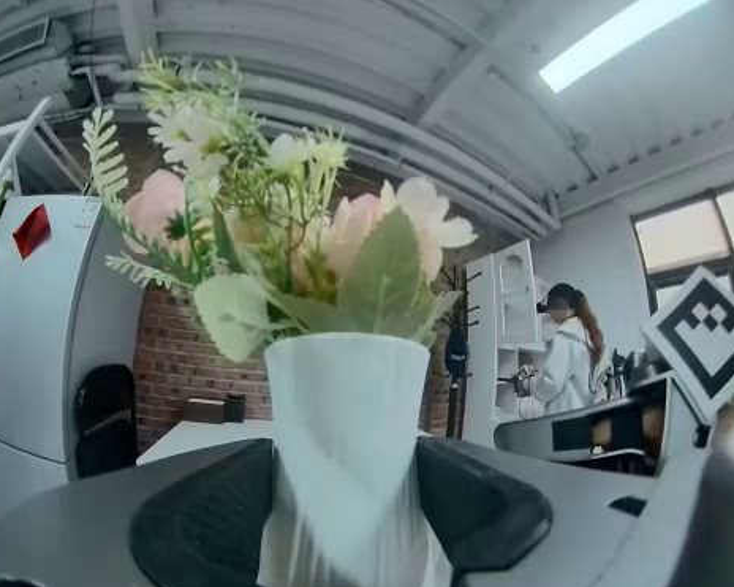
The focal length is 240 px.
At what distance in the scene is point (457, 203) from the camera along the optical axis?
215.5 cm

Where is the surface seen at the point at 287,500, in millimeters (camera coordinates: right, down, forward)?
(-27, 72, 62)

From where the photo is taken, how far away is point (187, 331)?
1.008 meters

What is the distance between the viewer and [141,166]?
1.048 meters

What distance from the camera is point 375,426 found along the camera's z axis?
67 millimetres

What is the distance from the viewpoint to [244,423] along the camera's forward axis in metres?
0.964

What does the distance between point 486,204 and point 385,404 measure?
97.38 inches

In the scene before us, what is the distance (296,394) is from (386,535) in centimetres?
6.0

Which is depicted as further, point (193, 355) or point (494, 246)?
point (494, 246)

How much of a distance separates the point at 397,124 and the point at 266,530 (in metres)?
1.787

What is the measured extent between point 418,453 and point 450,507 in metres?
0.023

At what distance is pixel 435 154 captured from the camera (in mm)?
1676

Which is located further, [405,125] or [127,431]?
[405,125]

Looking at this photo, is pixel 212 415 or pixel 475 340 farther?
pixel 475 340

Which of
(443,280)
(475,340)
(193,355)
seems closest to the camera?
(193,355)

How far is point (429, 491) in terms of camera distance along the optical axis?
0.067 metres

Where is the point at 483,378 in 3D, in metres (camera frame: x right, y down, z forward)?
(0.812, 0.567, 1.513)

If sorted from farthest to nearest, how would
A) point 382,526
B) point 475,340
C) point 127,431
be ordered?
point 475,340
point 127,431
point 382,526

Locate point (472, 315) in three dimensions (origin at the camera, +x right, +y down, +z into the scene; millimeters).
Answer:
(771, 149, 1695)

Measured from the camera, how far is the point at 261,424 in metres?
0.987

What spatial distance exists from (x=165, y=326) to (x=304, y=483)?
1.346 metres

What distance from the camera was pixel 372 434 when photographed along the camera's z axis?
6.6cm

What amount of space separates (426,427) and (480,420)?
14.97 inches
